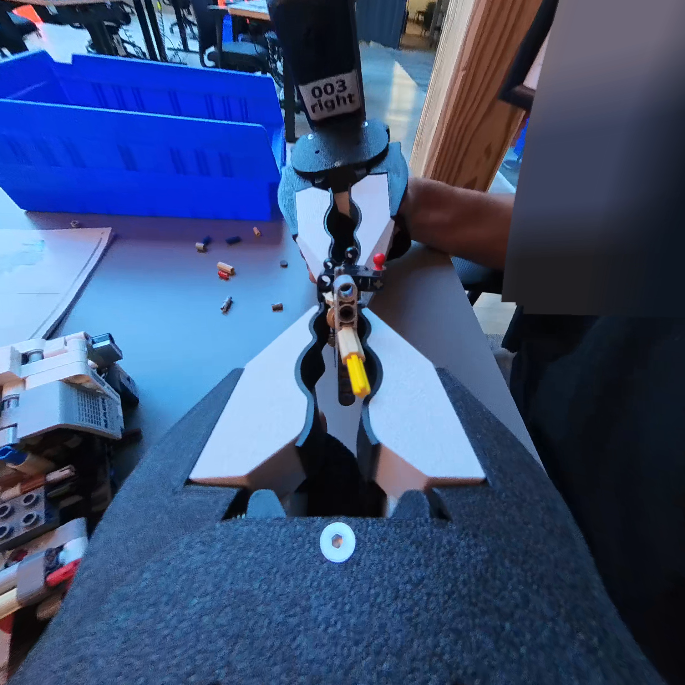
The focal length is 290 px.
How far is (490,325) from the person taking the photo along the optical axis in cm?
134.1

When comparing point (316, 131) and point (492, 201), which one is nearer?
point (316, 131)

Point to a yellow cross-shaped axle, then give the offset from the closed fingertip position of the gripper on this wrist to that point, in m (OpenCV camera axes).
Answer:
(357, 374), offset (0.004, 0.024, -0.067)

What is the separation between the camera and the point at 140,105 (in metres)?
0.398

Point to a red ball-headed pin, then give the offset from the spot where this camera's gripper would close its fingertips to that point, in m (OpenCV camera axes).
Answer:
(379,261), offset (0.021, -0.032, 0.012)

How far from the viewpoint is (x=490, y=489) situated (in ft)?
0.203

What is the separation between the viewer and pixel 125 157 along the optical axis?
0.281 metres

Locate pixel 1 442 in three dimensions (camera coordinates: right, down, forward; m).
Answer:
(-0.137, 0.040, 0.116)

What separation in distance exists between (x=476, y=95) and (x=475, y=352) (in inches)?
23.85

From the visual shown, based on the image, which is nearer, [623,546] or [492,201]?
[623,546]

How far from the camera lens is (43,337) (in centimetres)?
21.4

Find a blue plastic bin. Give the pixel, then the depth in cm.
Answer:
(137, 148), 27.5 cm

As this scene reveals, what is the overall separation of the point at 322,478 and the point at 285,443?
4.68 inches

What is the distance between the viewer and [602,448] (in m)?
0.228

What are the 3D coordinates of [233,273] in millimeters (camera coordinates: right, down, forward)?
(-108, -68, 285)

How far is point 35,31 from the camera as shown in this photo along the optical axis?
222.6 cm

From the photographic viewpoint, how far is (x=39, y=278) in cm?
25.3

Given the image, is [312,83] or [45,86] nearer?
[312,83]

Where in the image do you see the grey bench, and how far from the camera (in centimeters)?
(177, 333), 23.5 centimeters

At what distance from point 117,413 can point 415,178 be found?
0.319 meters

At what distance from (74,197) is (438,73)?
0.731m
